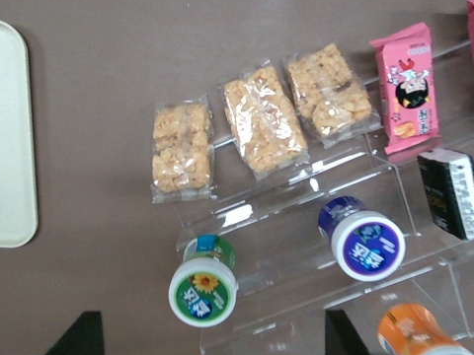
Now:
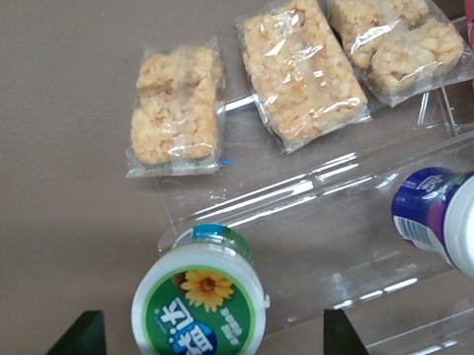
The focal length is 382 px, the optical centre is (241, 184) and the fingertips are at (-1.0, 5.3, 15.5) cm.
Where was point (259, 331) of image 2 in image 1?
[232, 302]
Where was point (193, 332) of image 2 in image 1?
[199, 303]
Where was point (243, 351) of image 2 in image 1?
[225, 311]
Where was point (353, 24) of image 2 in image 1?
[299, 88]
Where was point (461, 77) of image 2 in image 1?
[371, 127]
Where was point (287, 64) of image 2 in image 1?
[255, 118]
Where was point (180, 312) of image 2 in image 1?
[192, 294]
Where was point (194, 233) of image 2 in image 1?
[197, 244]
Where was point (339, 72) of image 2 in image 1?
[288, 127]
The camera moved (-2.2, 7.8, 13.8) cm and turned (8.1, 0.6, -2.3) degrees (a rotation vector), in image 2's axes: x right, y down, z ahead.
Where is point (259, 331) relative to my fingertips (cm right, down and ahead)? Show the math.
Match in image 1: (232, 302)
Lens distortion: small
With the camera's turn undone = (232, 302) rotated by (-8.1, -0.6, 2.3) degrees = (221, 364)
Parallax in x = 221 − 259 = -38 px
Pixels from centre = 221 − 241 = -20 px
Depth = (focal length × move right − pixels from centre × move ahead) ÷ parallax = (382 × (-2.2) − (-20) × 13.8) ÷ (-38) = (-840.4 − (-276)) ÷ (-38) = -564.4 ÷ (-38) = 14.9 cm
Right of the camera = (x − centre x) × depth ÷ focal length = (259 − 241) × 14.9 ÷ 382 = 0.7 cm
Down from the camera = (y − centre y) × depth ÷ focal length = (331 − 184) × 14.9 ÷ 382 = 5.7 cm
From the fingertips = (right, down, depth) − fingertips = (0.7, 5.7, 14.9) − (-1.0, 5.3, 15.5) = (1.7, 0.4, -0.6) cm
If I closed now, would that point be between the fingertips? yes
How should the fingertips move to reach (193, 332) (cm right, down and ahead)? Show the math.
Match in image 1: (199, 303)
Lens distortion: small
With the camera's turn undone = (199, 303) rotated by (-8.1, -0.6, 2.3) degrees = (186, 364)
Parallax in y = 364 − 332 = 32 px
Pixels from centre = 364 − 184 = 180 px
Depth = (focal length × move down − pixels from centre × move ahead) ÷ parallax = (382 × 7.8 − 180 × 13.8) ÷ 32 = (2979.6 − 2484) ÷ 32 = 495.6 ÷ 32 = 15.5 cm
Right of the camera = (x − centre x) × depth ÷ focal length = (193 − 241) × 15.5 ÷ 382 = -1.9 cm
Down from the camera = (y − centre y) × depth ÷ focal length = (332 − 184) × 15.5 ÷ 382 = 6.0 cm
From the fingertips = (right, down, depth) − fingertips = (-1.9, 6.0, 15.5) − (-1.0, 5.3, 15.5) = (-0.9, 0.7, 0.0) cm
If I closed now, would that point be between the fingertips? yes
